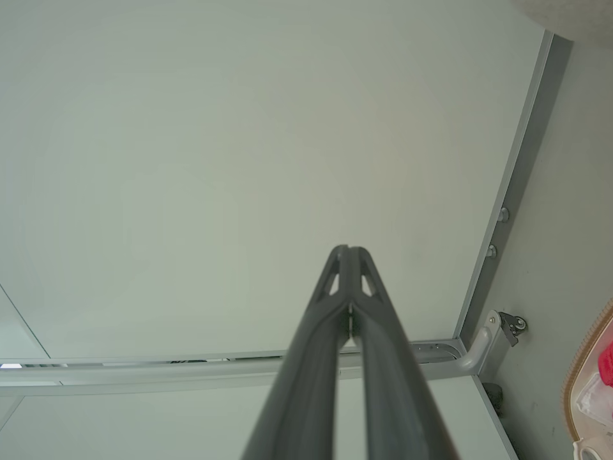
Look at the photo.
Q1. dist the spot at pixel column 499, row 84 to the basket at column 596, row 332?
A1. 44.7 centimetres

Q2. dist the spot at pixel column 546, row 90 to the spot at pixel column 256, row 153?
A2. 60.4 centimetres

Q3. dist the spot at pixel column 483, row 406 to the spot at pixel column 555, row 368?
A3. 20.1 centimetres

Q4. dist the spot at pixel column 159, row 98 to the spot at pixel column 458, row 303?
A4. 84.7 centimetres

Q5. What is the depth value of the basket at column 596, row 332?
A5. 34.2 centimetres from the camera.

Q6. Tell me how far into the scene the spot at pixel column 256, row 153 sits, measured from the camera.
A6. Its depth is about 62.2 centimetres.

